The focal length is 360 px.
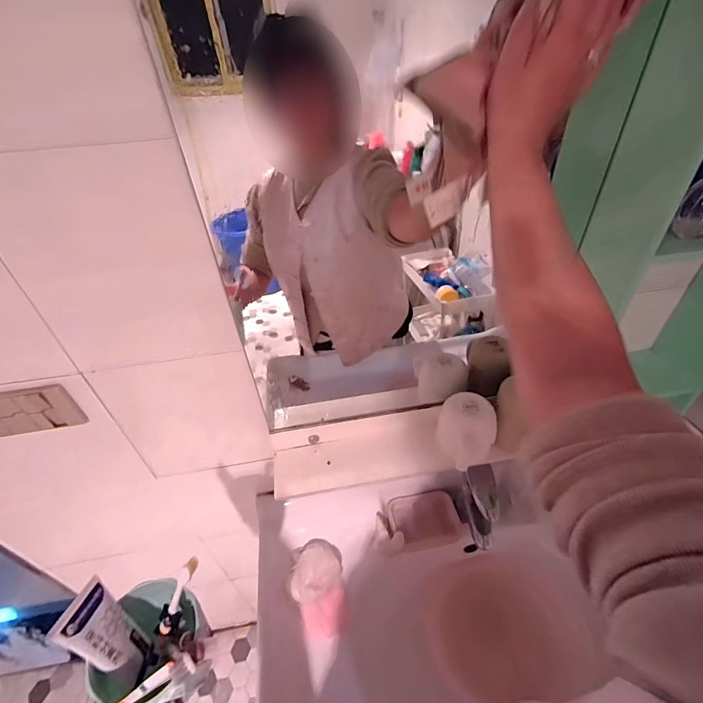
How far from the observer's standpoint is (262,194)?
2.812 ft

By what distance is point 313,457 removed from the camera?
606 mm

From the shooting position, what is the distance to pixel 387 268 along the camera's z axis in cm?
93.2

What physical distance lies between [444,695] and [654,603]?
0.60m

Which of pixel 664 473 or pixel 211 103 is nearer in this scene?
pixel 664 473

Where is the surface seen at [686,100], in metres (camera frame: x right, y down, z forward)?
(0.293, -0.220, 0.322)

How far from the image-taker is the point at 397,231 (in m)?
0.66

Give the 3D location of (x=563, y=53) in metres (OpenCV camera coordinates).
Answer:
(0.164, -0.230, 0.284)

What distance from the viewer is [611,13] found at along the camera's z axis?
30.0 cm

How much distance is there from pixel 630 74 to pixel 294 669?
0.87 meters

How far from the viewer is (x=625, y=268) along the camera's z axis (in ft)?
1.35

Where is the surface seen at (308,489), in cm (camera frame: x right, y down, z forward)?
(-6.8, 21.7, 57.3)

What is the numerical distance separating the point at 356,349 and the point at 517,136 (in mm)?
754

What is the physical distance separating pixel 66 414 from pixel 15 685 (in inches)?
51.50

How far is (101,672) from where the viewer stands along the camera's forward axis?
304mm

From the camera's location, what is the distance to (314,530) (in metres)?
0.72

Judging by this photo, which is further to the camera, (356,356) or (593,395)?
(356,356)

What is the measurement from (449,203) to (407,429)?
0.38 m

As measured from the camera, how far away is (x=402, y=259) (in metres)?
1.47

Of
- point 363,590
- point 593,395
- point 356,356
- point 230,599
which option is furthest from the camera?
point 230,599

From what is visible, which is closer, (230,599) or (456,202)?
(456,202)

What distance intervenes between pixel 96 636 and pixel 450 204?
50.8 cm

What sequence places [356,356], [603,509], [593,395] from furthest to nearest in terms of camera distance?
1. [356,356]
2. [593,395]
3. [603,509]
